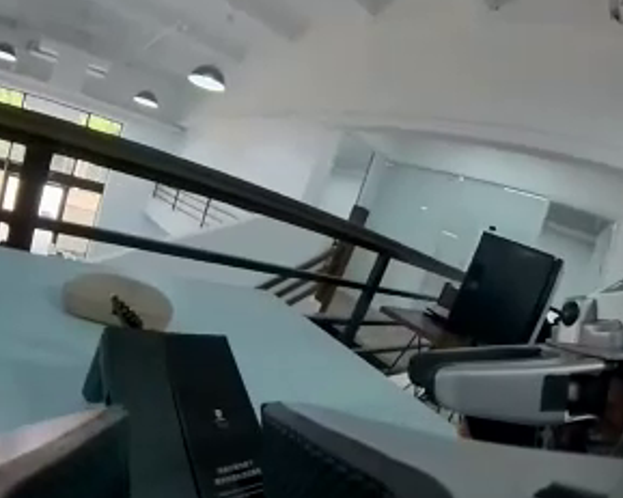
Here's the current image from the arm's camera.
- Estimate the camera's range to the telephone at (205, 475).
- The distance from the camera to the telephone at (205, 475) is 18 cm.
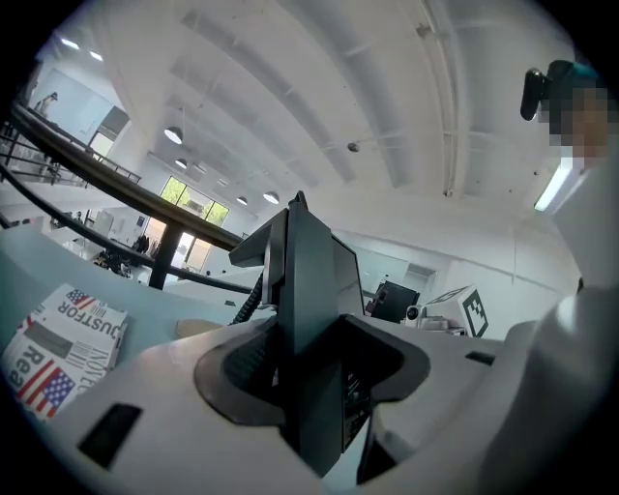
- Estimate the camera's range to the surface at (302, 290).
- The distance from the camera to the surface at (302, 290) is 8 cm.
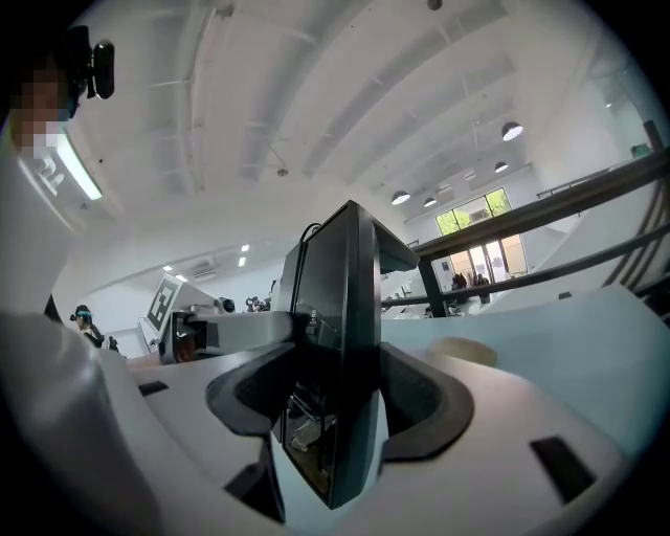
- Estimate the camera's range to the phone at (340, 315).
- The distance from the camera to the phone at (340, 315) is 8 cm.
